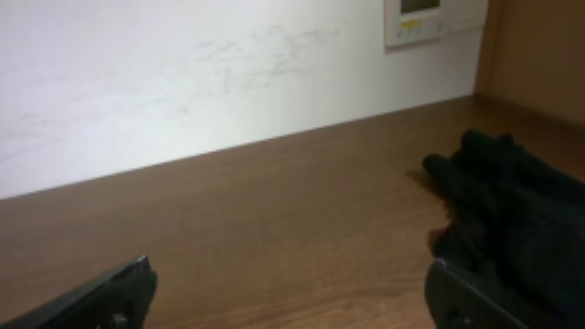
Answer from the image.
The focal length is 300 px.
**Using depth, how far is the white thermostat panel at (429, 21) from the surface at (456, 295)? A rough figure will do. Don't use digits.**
sixty-three centimetres

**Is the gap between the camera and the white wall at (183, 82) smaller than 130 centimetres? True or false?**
true

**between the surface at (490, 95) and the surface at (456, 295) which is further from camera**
the surface at (490, 95)

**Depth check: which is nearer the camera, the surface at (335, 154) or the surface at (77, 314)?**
the surface at (77, 314)

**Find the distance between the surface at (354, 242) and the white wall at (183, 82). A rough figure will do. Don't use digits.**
forty-two centimetres

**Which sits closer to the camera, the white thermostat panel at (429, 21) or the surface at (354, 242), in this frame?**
the surface at (354, 242)

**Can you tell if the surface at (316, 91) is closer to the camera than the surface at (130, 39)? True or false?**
false

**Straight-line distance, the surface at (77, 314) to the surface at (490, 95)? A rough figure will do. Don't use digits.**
eighty centimetres

